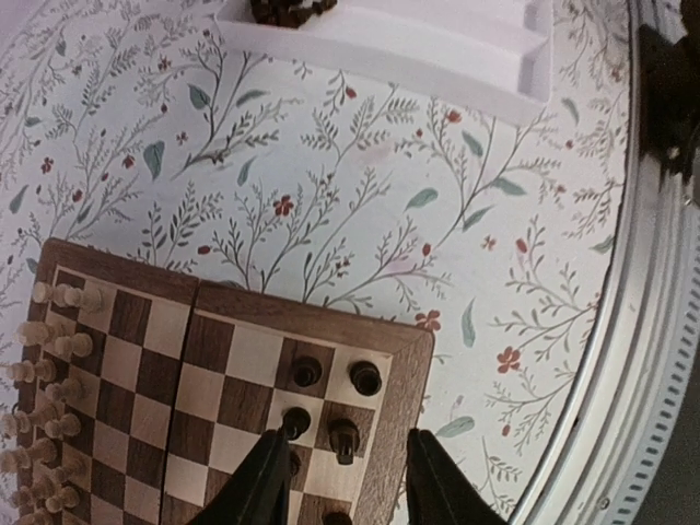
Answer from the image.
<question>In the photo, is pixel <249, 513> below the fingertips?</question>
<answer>Yes.</answer>
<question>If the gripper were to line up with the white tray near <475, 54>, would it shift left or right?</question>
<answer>It's right for the white tray near <475, 54>.</answer>
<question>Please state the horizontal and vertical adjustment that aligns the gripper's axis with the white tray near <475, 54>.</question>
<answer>It's 10.7 centimeters right and 12.6 centimeters up.</answer>
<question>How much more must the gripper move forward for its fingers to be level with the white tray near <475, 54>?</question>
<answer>Close to 25.6 centimeters.</answer>
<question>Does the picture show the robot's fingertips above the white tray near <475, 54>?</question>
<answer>No.</answer>
